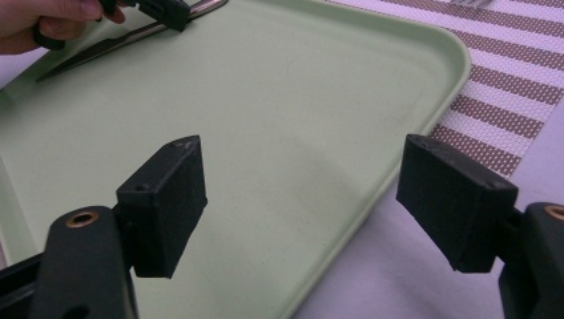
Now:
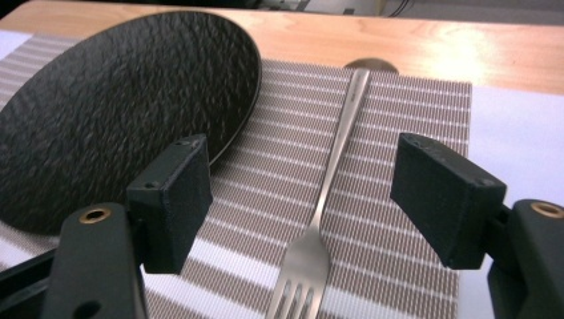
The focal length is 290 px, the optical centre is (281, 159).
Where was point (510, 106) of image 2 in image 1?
out of view
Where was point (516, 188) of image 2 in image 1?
out of view
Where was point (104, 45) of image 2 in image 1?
out of view
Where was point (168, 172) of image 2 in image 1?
on the gripper
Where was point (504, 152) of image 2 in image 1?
out of view
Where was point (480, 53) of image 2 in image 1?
out of view
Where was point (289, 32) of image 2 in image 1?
out of view
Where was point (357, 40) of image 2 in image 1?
out of view
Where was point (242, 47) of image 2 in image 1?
out of view
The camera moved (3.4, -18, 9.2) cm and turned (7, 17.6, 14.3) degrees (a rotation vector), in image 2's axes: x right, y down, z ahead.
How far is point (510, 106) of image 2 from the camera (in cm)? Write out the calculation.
Match in image 1: out of view, so can't triangulate
Depth ≈ 17.6 cm
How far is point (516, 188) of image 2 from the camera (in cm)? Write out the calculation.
Match in image 1: out of view, so can't triangulate
Depth ≈ 14.9 cm
